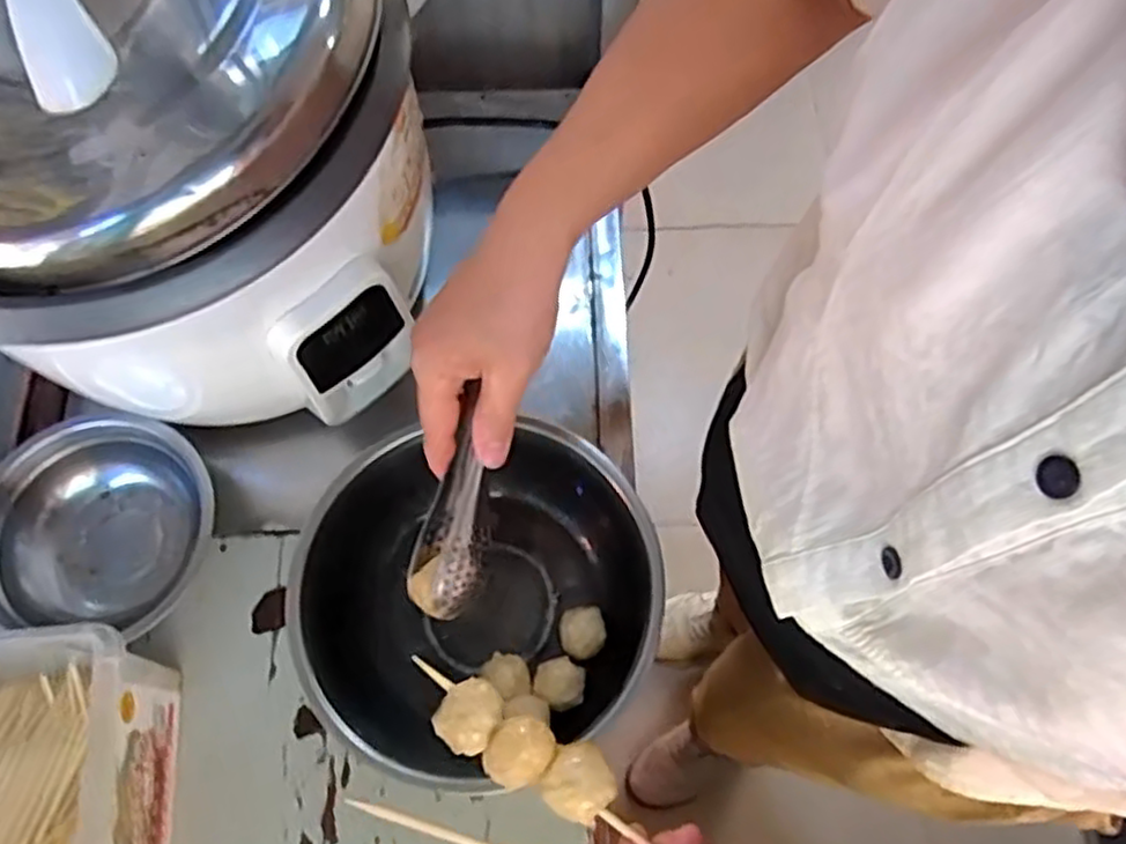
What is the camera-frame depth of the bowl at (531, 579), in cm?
52.6
